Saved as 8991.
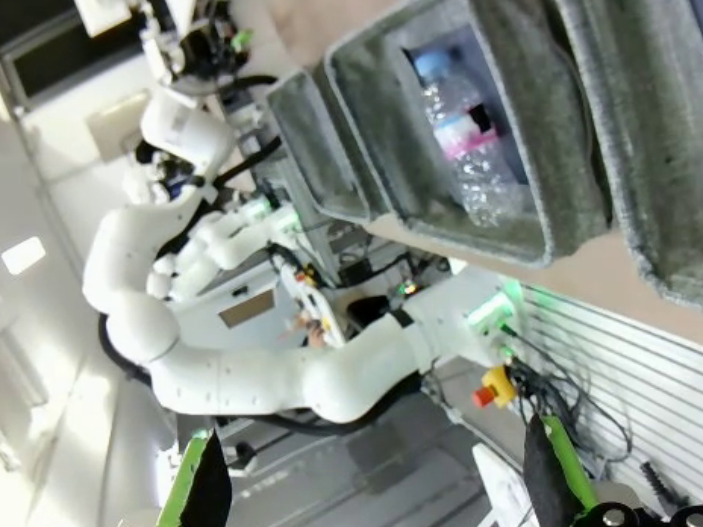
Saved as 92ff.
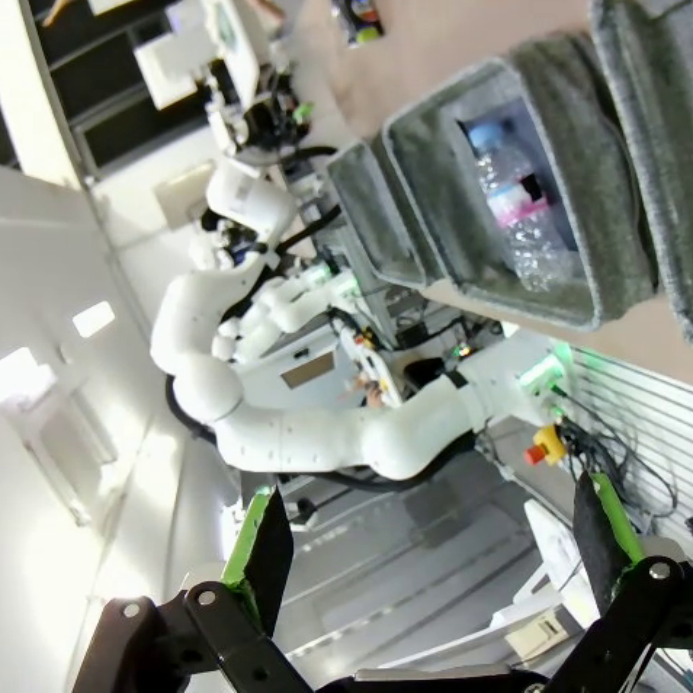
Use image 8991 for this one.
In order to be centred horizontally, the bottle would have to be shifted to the left.
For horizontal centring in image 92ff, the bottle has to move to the left.
